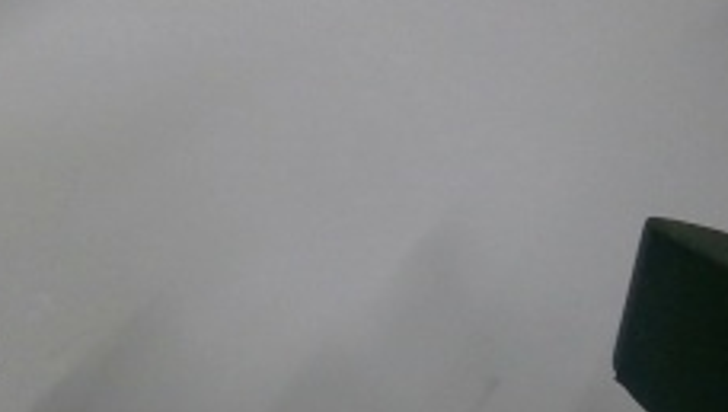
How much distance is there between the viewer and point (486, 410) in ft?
0.42

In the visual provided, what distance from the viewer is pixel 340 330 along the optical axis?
13.0cm

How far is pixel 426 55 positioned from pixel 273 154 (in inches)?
1.93

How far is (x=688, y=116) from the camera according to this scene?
0.592 ft

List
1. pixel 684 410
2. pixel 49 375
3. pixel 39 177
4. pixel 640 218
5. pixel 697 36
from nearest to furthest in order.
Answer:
pixel 684 410
pixel 49 375
pixel 39 177
pixel 640 218
pixel 697 36

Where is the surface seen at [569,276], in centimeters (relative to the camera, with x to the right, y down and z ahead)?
(4.1, 1.5, 14.8)

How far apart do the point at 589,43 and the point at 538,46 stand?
1.4 centimetres

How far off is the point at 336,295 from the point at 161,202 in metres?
0.04

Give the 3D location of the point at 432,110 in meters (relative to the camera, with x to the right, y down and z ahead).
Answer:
(0.015, -0.022, 0.165)

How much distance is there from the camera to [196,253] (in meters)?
0.13

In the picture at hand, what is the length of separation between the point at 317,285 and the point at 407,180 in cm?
3.3

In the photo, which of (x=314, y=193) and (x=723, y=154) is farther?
(x=723, y=154)

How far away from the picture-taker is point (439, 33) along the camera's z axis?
18.0cm

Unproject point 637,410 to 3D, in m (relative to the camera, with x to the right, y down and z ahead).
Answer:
(0.050, 0.038, 0.135)

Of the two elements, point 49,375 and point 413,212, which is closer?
point 49,375

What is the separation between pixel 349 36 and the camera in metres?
0.17

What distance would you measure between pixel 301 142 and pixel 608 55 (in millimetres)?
84

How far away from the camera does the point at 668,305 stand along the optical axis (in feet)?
0.30

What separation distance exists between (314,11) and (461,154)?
0.05 meters

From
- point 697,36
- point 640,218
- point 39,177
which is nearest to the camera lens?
point 39,177

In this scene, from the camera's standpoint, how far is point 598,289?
0.484ft

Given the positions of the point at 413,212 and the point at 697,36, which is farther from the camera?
the point at 697,36

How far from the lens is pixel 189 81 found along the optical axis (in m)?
0.16
